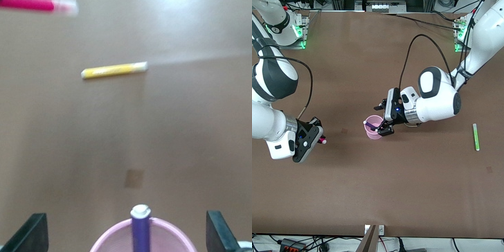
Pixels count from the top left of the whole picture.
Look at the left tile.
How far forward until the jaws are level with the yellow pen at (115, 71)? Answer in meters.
0.407 meters

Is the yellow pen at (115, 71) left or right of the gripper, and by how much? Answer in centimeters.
5.2 centimeters to the left

